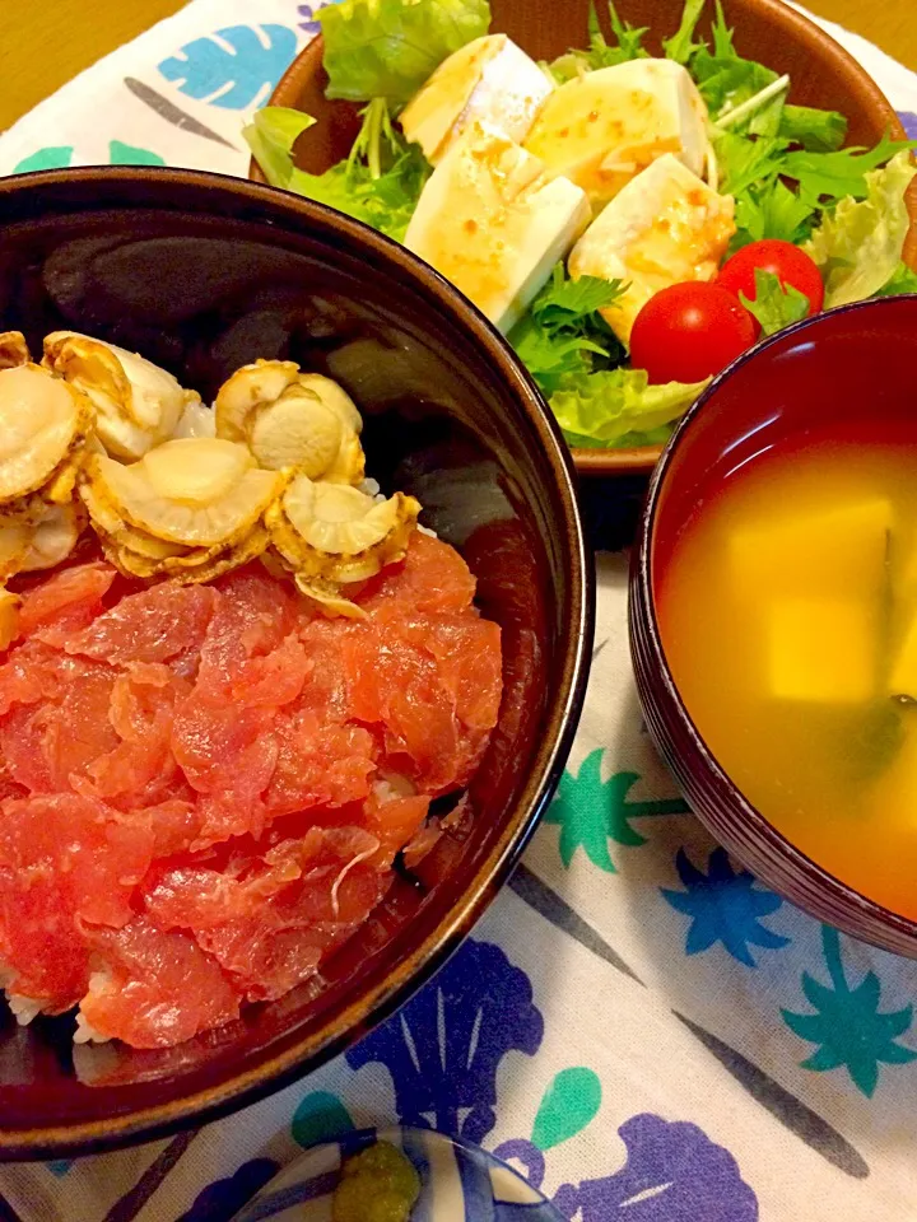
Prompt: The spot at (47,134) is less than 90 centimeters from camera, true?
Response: yes

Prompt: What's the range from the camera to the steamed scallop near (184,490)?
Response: 27 centimeters

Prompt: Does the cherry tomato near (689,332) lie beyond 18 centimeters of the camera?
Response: yes

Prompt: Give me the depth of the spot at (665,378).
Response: 35 centimeters

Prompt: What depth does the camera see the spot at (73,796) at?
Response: 25 centimeters

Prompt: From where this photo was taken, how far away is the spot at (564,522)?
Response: 25 centimeters

